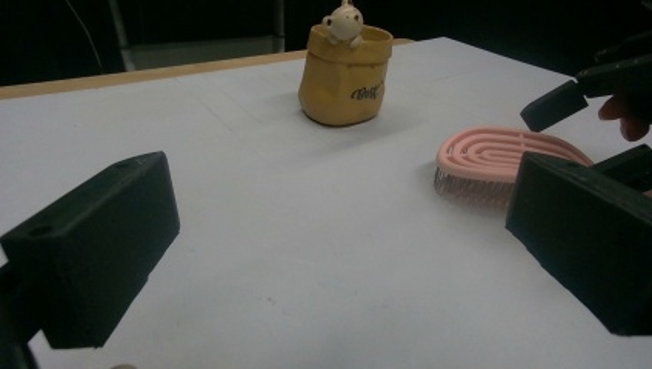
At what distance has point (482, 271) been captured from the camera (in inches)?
7.39

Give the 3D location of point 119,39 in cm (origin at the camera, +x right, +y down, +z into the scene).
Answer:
(-85.8, -60.6, 137.6)

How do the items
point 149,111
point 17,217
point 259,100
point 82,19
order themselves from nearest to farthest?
point 17,217
point 149,111
point 259,100
point 82,19

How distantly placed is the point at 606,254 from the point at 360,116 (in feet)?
0.884

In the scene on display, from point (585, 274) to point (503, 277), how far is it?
0.135 m

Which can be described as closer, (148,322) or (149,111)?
(148,322)

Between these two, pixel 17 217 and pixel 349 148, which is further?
pixel 349 148

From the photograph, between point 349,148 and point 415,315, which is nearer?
point 415,315

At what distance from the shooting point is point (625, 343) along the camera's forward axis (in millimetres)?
159

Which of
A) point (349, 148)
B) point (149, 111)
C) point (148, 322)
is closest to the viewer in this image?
point (148, 322)

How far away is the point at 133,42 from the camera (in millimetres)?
1450

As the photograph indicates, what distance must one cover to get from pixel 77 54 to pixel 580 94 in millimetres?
1704

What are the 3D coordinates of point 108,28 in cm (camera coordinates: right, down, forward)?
(-89.0, -64.2, 135.6)

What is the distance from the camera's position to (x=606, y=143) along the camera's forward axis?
33.5 centimetres

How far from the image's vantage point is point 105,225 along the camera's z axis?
6.0 centimetres

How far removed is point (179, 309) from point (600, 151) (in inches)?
15.27

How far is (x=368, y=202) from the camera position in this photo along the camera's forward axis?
229 millimetres

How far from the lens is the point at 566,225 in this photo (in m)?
0.068

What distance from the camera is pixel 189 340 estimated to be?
0.142m

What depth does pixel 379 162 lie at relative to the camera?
0.273 metres

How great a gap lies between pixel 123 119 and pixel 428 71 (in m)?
0.394

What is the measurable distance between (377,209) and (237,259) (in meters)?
0.096

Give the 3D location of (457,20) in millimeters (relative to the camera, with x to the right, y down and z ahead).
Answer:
(490, -606, 1224)
